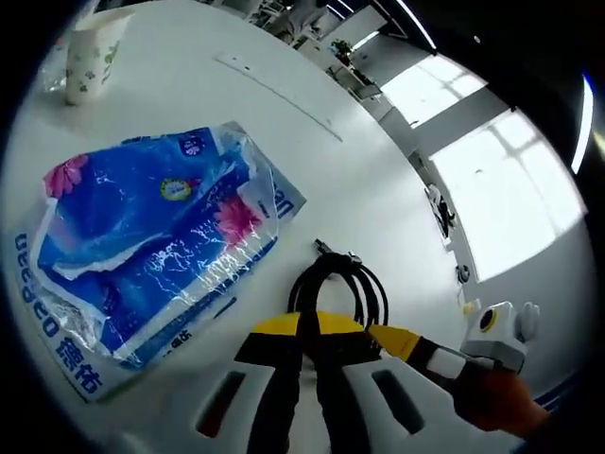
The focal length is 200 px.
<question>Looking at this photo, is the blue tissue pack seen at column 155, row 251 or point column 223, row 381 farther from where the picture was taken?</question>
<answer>That would be the blue tissue pack seen at column 155, row 251.</answer>
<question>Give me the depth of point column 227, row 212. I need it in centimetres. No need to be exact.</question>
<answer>Roughly 12 centimetres.</answer>
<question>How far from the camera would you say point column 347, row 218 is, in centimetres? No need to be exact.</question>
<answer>The depth is 26 centimetres.</answer>
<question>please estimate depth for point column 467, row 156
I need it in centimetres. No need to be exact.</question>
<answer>184 centimetres.</answer>
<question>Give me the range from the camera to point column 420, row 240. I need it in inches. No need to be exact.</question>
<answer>20 inches from the camera.</answer>
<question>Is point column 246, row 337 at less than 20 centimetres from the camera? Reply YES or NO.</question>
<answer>YES.</answer>
